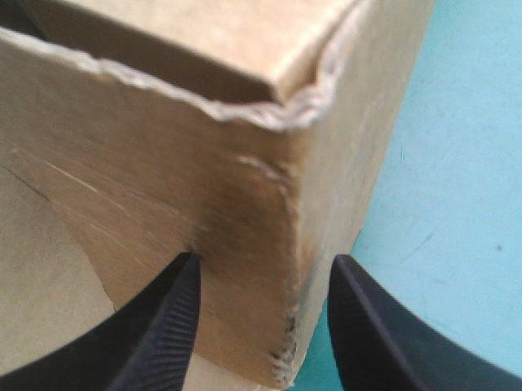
**Question:** After going 5 cm forward, am I still short of the smooth teal-green cover @ (439, 240)? Answer yes or no.
**Answer:** yes

**Question:** The smooth teal-green cover @ (439, 240), left or right of the fingertips, and how much?
**Answer:** 10.3 cm right

